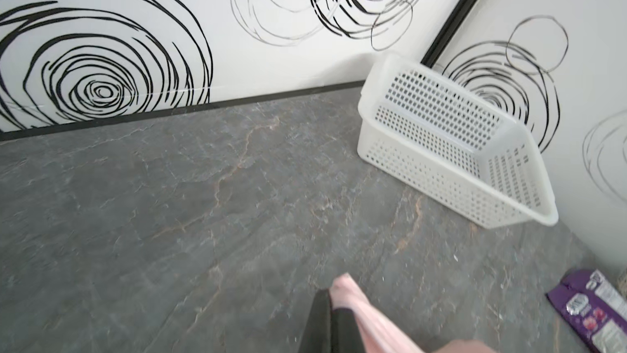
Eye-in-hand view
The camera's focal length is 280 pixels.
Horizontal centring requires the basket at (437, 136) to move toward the left.
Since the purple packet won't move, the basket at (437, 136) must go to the right in the image to meet it.
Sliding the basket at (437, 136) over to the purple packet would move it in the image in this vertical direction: down.
